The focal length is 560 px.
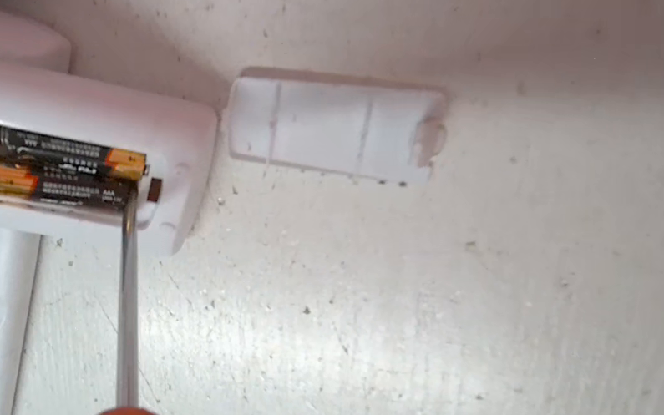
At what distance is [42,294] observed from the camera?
0.22 metres

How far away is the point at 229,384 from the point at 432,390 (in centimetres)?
6.9

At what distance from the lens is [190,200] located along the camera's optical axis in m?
0.18

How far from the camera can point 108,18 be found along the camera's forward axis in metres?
0.19

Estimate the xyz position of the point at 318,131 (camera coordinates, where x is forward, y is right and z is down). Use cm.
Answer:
(18.2, -0.6, -2.1)

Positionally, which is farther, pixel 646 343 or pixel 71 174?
pixel 646 343

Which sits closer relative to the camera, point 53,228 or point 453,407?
point 53,228

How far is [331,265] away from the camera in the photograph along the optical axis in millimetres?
191

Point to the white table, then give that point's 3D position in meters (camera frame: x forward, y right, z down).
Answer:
(479, 383), at (0.190, 0.041, 0.051)

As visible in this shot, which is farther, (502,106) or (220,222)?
(220,222)

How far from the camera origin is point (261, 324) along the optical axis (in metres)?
0.20

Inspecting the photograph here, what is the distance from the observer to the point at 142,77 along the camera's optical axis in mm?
190

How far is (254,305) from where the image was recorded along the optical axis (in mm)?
200

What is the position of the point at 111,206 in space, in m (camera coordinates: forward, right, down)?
(0.168, -0.068, -0.001)

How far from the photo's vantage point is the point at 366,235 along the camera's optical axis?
7.39 inches

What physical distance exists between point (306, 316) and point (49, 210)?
0.09 m

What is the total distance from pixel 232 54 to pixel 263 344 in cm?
9.3

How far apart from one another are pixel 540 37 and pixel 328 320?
0.298 ft
